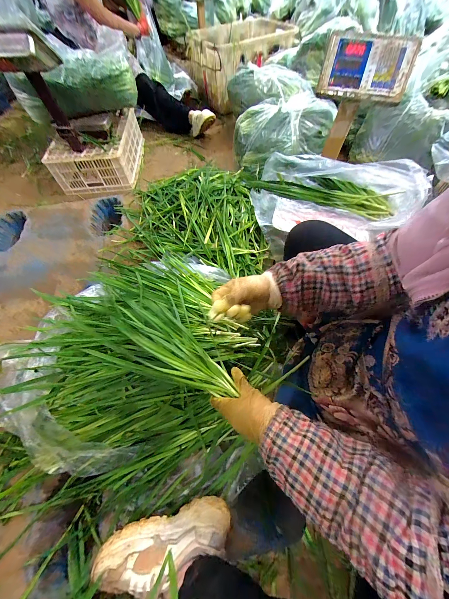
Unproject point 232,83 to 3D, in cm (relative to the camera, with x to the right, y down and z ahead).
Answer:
(4.6, -121.3, 120.1)

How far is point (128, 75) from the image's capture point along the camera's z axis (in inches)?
42.32

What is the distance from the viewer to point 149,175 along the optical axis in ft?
4.076

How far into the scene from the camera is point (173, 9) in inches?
65.97

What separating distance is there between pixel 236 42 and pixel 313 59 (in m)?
0.592

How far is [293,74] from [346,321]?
139.3cm

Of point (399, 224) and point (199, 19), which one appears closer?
point (399, 224)

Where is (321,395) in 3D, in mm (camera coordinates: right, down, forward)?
(178, 177, 393)

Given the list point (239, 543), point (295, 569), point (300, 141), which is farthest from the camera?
point (300, 141)

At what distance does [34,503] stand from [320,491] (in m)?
0.621

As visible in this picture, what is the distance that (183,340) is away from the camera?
43.6 centimetres

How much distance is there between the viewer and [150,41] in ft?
4.382

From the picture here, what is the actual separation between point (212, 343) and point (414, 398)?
35.4cm

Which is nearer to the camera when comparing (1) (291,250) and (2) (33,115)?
(1) (291,250)

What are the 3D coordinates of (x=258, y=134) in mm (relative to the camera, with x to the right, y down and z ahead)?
(156, -761, 986)

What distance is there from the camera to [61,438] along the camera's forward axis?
0.432m

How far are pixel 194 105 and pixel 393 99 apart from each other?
1.611 meters

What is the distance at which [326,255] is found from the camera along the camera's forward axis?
339 millimetres

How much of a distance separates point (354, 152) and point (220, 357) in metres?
1.266

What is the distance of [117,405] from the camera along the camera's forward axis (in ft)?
1.471

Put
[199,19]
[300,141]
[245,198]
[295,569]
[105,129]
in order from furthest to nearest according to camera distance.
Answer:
[199,19] > [105,129] > [300,141] > [245,198] > [295,569]

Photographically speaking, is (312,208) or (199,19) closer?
(312,208)

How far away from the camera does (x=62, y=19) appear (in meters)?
1.277
